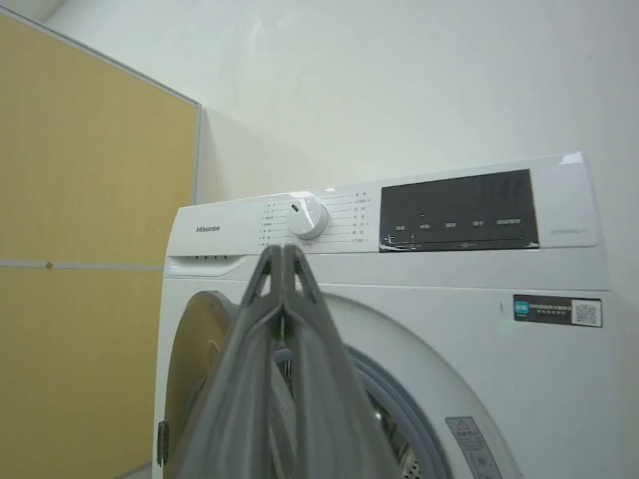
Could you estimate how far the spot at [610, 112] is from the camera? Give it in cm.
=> 74.3 cm.
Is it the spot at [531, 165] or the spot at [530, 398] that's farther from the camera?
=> The spot at [531, 165].
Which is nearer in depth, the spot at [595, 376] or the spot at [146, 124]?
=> The spot at [595, 376].
